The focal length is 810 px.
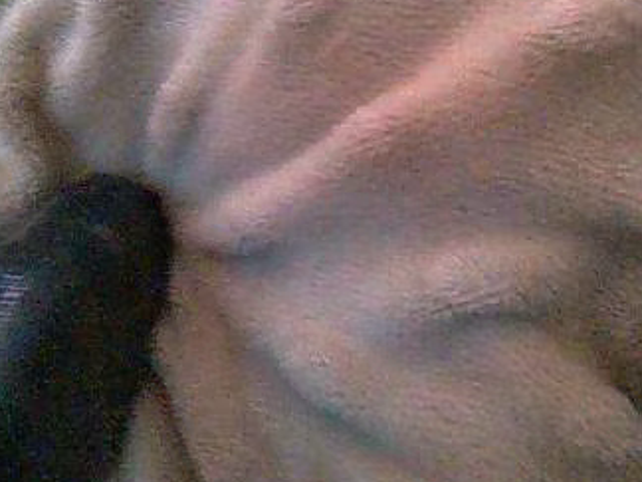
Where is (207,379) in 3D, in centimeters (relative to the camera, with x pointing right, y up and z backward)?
(-1.3, -1.5, -9.2)

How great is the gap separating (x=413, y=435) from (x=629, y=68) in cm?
3.9

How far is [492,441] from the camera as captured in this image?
7.7cm

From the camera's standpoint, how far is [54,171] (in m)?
0.093

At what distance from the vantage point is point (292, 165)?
82mm

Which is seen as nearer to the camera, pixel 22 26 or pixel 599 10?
pixel 599 10

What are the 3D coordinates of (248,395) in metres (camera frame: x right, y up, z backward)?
(-0.008, -0.017, -0.090)

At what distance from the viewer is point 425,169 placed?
7.3 cm

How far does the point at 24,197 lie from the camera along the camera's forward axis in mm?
91

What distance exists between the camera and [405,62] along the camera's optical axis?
0.246 feet

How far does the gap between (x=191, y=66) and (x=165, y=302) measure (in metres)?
0.028

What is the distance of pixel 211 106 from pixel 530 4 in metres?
0.035

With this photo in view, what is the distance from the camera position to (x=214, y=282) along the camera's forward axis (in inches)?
3.61

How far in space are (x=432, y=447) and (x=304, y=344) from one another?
0.016 meters

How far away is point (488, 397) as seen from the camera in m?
0.077

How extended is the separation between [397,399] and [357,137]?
0.082ft

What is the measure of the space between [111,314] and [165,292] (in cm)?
1.1

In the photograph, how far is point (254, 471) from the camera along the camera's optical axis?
0.090 m

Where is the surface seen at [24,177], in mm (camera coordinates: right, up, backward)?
(-33, 7, -91)
